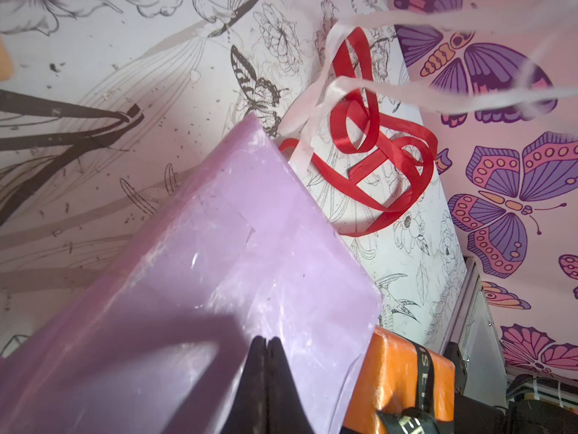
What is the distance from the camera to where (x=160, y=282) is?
78 millimetres

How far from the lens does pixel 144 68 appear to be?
6.03 inches

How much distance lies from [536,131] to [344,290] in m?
0.477

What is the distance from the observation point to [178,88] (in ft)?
0.549

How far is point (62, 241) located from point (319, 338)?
0.141 m

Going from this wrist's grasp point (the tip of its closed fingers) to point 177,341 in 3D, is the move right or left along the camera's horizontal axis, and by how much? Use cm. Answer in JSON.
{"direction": "left", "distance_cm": 3.0}

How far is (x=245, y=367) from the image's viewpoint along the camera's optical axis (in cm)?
7.3

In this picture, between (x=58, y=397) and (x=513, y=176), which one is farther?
(x=513, y=176)

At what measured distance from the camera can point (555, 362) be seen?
0.551 m

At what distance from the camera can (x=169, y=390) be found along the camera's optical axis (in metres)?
0.078

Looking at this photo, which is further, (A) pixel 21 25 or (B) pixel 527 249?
(B) pixel 527 249

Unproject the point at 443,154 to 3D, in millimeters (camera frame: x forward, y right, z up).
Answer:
(503, 300, 115)

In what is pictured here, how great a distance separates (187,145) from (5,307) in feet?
0.410

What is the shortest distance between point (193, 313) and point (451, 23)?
0.549 m

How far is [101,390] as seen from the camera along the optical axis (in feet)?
0.218

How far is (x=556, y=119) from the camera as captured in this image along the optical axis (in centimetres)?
39.4

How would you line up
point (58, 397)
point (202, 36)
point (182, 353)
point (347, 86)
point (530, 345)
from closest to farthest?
point (58, 397), point (182, 353), point (202, 36), point (347, 86), point (530, 345)

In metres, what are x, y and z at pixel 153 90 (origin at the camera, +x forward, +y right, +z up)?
(0.155, -0.092, 0.080)

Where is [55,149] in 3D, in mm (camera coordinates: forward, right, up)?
(119, -126, 34)

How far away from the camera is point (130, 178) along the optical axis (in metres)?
0.142

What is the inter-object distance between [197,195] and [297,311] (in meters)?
0.067

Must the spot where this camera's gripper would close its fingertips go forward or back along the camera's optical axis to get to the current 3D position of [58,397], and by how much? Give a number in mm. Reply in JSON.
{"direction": "back", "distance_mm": 35}

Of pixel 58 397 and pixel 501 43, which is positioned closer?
pixel 58 397

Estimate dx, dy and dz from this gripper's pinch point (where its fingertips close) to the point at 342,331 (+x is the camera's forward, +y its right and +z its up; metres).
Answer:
(0.036, 0.036, -0.008)

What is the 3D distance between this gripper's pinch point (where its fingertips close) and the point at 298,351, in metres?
0.023

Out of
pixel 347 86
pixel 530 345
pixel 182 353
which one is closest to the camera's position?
pixel 182 353
